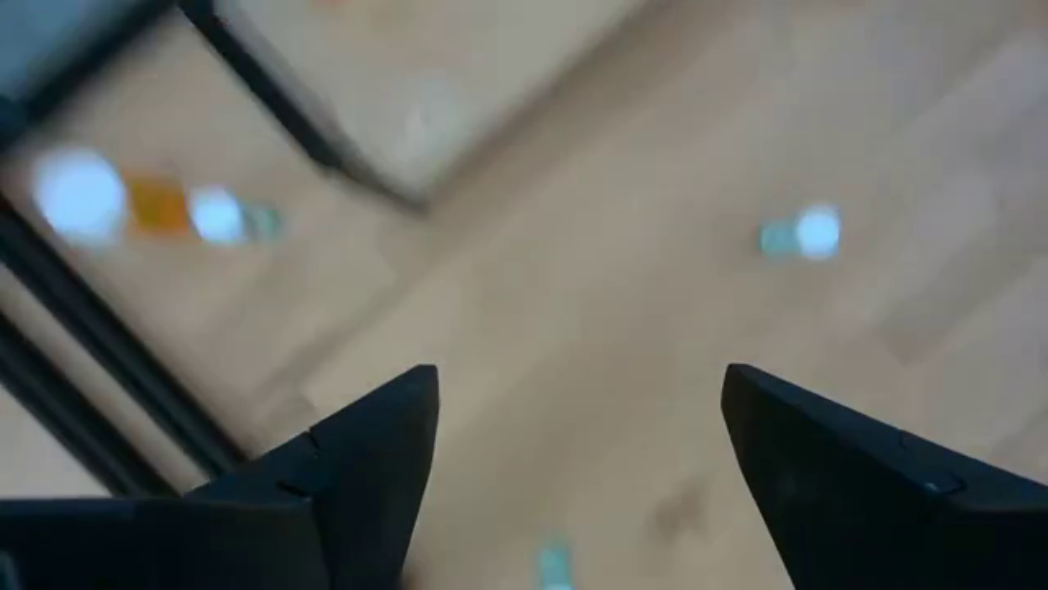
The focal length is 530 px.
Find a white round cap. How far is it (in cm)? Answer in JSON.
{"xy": [821, 218], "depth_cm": 32.4}
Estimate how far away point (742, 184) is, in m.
0.380
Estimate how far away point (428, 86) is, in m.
0.322
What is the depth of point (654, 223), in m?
0.380
